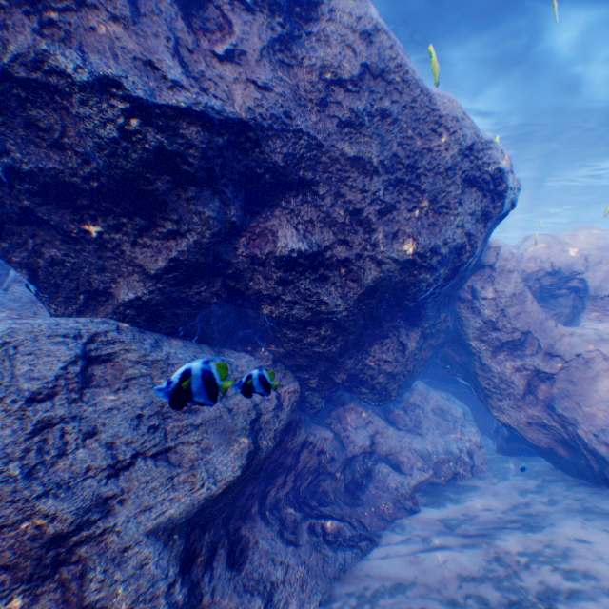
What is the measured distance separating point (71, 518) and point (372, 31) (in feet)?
20.6

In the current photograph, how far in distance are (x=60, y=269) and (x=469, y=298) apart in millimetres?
6966

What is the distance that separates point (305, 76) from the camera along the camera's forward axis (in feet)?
12.4

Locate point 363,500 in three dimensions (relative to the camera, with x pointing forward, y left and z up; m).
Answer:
(5.99, -1.17, -3.87)

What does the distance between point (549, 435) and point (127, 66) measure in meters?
8.56

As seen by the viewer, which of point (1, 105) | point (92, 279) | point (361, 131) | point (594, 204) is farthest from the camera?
point (594, 204)

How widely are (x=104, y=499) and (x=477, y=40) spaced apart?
1449cm

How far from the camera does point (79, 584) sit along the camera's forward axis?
267 cm

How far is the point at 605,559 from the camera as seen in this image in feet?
11.6

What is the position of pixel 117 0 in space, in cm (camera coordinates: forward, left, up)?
(278, 170, 277)

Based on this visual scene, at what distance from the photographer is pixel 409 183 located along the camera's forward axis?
4344mm

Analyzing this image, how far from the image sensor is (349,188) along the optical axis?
4145 mm

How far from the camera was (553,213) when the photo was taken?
2700 centimetres

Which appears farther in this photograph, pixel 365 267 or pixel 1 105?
pixel 365 267

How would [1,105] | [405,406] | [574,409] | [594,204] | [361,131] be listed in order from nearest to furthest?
[1,105], [361,131], [574,409], [405,406], [594,204]

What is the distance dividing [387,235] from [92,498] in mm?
4426

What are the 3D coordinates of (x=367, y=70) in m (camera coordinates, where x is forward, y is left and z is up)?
(3.92, -0.82, 3.01)

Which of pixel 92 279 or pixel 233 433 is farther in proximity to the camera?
pixel 233 433

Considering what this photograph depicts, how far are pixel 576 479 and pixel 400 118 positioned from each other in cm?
708

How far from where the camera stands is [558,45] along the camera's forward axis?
9.67m

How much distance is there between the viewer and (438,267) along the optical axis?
15.8 feet

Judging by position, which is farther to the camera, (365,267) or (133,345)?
(365,267)

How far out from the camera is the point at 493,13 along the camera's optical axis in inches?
348
